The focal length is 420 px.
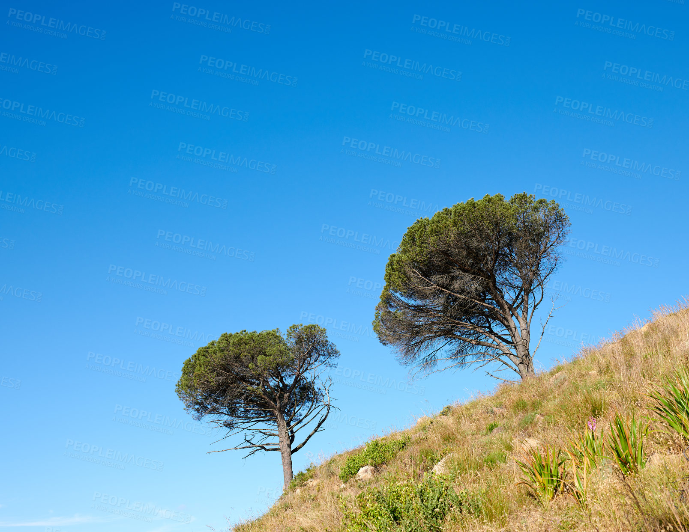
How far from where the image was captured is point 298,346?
841 inches

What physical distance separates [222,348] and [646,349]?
17514mm

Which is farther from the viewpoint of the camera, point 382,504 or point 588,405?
point 588,405

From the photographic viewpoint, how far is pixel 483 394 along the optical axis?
13461 millimetres

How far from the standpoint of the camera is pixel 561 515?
350 cm

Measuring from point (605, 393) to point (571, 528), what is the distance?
15.3 feet

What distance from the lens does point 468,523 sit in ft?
13.4

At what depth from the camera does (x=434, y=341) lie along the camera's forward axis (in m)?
18.2

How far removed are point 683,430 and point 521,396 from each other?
21.3 ft

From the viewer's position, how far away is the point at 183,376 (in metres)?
21.5

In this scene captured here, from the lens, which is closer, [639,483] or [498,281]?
[639,483]

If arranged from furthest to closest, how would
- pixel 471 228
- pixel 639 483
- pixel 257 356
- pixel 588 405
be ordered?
pixel 257 356 > pixel 471 228 > pixel 588 405 > pixel 639 483

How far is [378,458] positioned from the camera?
10344 millimetres

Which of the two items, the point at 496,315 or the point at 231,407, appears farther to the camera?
the point at 231,407

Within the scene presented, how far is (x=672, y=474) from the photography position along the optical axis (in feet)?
11.2

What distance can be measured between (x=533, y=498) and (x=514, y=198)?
14565 millimetres

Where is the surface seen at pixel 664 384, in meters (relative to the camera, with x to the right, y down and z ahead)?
(3.83, 1.42, 4.97)

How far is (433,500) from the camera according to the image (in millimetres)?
4586

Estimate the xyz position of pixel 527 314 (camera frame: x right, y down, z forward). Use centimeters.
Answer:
(727, 194, 1655)

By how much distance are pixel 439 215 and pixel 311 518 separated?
505 inches

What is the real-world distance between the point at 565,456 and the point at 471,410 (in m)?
6.97

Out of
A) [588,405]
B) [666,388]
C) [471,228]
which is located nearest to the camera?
[666,388]

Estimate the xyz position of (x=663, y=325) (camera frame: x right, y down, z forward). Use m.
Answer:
(7.54, 1.41, 9.84)
